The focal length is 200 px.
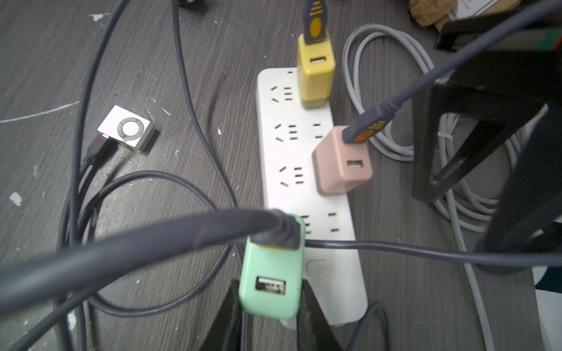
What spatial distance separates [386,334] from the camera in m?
0.203

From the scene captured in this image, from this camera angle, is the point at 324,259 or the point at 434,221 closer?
the point at 324,259

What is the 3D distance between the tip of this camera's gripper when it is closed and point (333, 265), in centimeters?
8.6

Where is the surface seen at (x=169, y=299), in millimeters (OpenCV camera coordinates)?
(-87, 99, 171)

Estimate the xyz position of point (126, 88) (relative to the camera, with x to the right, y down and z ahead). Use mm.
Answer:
(-151, -87, 206)

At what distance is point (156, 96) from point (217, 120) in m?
0.068

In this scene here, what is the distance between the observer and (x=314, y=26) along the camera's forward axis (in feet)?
0.494

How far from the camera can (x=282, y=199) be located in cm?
17.6

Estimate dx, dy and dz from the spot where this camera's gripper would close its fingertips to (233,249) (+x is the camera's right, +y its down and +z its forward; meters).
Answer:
(-0.036, 0.014, 0.095)

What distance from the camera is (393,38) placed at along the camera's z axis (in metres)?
0.307

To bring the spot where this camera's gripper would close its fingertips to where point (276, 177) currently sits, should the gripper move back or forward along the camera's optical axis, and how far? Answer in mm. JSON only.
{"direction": "forward", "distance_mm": 84}

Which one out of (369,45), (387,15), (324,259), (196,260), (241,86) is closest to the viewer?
(324,259)

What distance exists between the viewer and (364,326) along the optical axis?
0.651 feet

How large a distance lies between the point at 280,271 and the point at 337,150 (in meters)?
0.097

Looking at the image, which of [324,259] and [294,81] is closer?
[324,259]

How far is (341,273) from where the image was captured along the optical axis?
16.2 centimetres

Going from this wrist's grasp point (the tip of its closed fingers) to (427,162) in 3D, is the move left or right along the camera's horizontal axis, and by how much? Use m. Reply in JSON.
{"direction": "right", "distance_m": 0.109}

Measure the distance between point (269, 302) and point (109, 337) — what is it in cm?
16.9

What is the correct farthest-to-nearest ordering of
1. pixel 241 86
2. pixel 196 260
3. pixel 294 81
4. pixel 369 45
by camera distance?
pixel 369 45 > pixel 241 86 > pixel 294 81 > pixel 196 260

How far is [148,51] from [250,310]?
264 mm

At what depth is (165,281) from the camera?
6.80 inches

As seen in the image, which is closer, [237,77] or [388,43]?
[237,77]

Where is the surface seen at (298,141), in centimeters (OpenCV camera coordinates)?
(2.7, -3.2, 19.1)

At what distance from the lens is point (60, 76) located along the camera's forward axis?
195 millimetres

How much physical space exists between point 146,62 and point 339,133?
0.219 meters

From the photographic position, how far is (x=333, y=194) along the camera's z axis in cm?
17.5

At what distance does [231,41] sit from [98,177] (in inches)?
7.97
